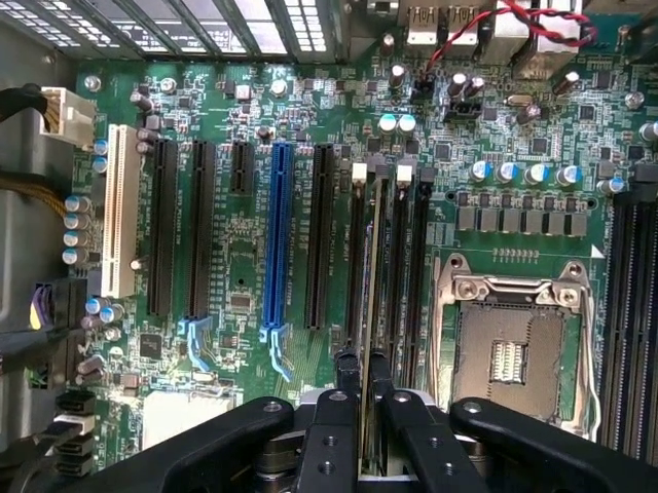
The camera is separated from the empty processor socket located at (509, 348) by 19.6cm.
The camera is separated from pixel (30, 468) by 18.3cm.
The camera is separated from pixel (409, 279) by 19.8cm.
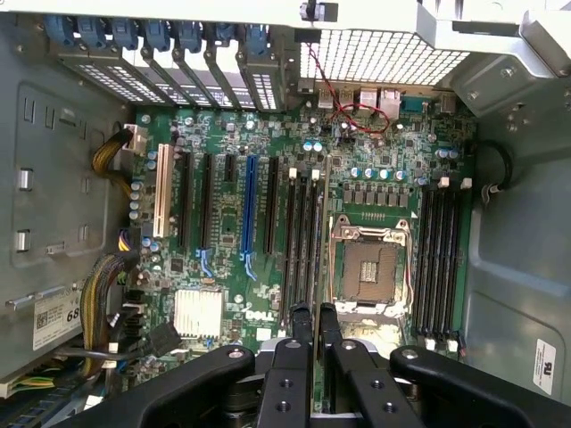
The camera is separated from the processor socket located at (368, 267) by 33.0cm.
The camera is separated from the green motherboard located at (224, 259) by 33.6cm.
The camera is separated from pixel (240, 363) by 9.7cm.
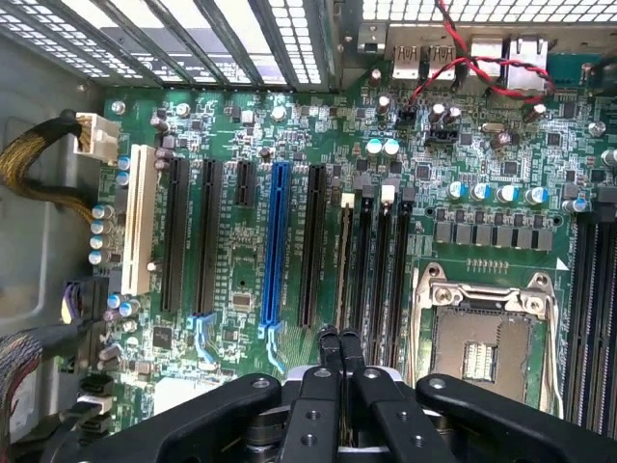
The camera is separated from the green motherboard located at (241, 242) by 22.3cm.
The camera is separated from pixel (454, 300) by 20.5cm.
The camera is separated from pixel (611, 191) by 19.1cm.
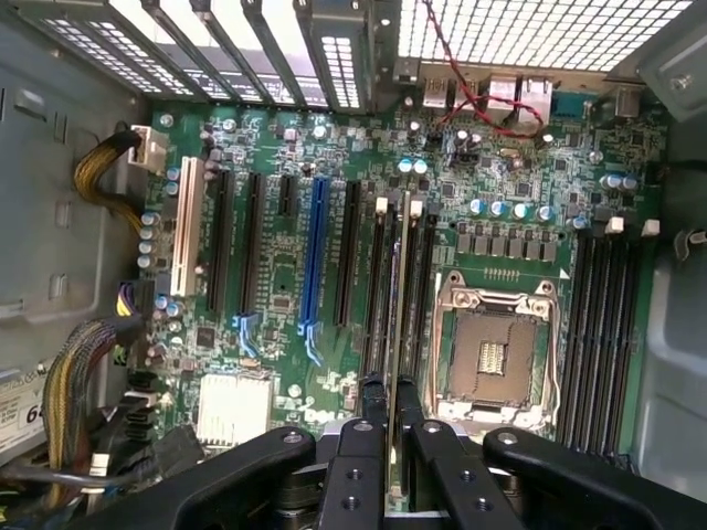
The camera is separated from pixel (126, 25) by 18.5cm.
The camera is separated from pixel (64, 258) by 22.8cm.
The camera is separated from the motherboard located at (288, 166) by 27.7cm.
